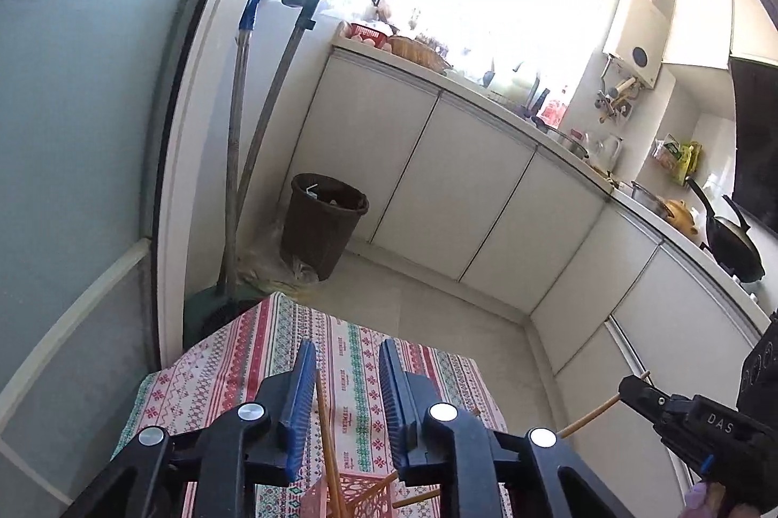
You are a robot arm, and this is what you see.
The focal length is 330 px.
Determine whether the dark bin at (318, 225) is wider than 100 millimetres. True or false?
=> True
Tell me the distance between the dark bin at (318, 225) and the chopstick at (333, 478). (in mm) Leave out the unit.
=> 785
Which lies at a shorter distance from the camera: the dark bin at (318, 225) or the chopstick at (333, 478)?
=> chopstick
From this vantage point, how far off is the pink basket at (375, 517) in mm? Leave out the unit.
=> 273
